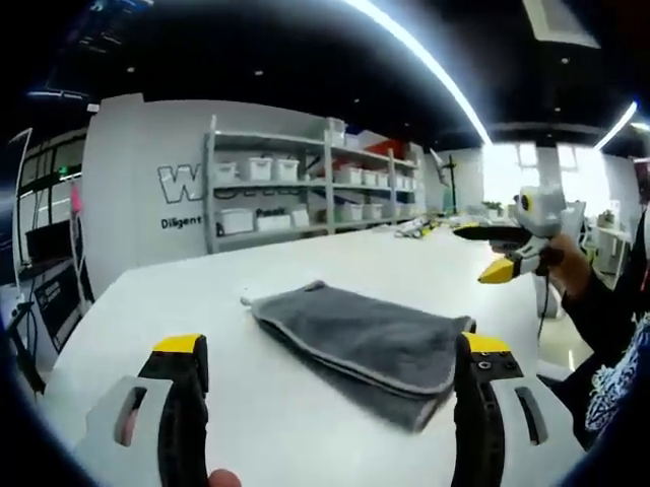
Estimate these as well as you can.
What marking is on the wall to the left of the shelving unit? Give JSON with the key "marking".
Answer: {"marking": "lettering"}
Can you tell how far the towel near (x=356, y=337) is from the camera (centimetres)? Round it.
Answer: 26
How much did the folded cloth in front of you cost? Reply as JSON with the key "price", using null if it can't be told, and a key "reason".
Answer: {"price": null, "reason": "The photo doesn't show what the cloth cost."}
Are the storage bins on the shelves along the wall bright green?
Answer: No, the bins on those shelves are white.
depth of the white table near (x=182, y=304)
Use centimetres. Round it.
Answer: 40
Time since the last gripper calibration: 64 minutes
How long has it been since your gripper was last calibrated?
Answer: 64 minutes
